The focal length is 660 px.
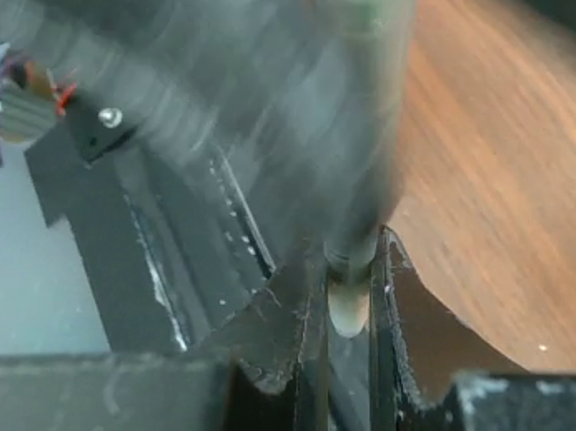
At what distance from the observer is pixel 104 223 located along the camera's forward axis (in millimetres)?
430

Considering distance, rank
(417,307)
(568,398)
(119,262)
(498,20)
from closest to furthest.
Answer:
(568,398) < (417,307) < (498,20) < (119,262)

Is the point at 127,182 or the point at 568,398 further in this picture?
the point at 127,182

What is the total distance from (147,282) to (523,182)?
22.6 cm

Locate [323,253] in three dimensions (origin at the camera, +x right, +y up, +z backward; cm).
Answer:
(0.7, -0.7, -12.1)

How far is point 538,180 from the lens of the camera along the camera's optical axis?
0.301 meters

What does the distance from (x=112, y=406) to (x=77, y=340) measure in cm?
41.3

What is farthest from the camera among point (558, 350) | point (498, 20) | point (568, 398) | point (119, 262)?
point (119, 262)

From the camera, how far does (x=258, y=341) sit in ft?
0.278

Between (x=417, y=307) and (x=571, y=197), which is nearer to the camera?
(x=417, y=307)

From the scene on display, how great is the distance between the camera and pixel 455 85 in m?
0.331

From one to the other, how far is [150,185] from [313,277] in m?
0.321

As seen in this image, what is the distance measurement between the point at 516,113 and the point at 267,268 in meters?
0.159

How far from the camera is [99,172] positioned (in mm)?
440

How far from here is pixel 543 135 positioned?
30.4 centimetres

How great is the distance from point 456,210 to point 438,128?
0.044m

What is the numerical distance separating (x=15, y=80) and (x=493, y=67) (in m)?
0.355

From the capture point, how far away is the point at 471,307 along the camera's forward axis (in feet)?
1.012

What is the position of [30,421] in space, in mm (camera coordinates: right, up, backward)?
(-13, -10, -34)

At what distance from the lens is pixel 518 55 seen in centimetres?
31.6

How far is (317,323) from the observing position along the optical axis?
9.3cm

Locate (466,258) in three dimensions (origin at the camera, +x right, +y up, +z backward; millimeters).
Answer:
(87, -21, -313)
